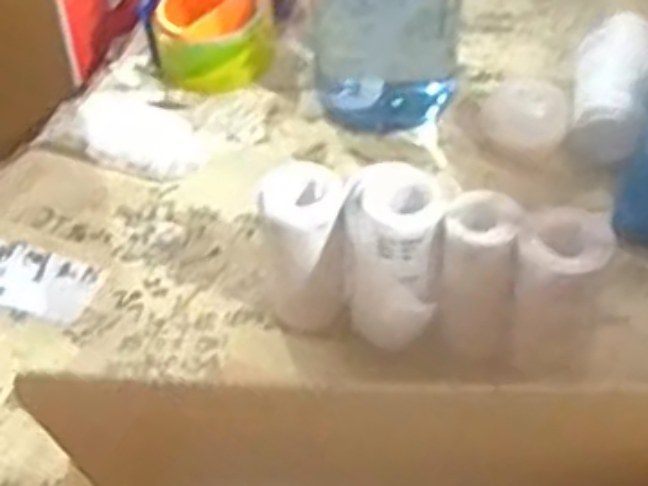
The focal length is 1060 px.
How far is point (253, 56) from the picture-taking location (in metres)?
0.842

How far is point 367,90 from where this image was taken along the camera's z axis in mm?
816

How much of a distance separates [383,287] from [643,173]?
216 millimetres

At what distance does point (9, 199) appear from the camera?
0.768m

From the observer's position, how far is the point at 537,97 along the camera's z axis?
78.5cm

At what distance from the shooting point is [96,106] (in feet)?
2.781

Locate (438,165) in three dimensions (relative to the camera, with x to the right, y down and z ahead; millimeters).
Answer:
(84, -57, 779)

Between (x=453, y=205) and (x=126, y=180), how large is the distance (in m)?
0.280

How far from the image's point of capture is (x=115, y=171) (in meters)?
0.785

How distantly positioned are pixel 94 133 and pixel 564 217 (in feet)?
1.282

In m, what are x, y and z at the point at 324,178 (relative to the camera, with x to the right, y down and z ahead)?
(0.000, -0.039, 0.630)

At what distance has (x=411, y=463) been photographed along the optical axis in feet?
1.301

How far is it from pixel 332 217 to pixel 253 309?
0.349 ft

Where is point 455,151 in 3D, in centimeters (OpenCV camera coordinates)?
(9.7, -6.8, 79.1)

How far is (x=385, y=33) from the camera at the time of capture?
0.801 meters

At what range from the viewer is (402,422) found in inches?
13.83
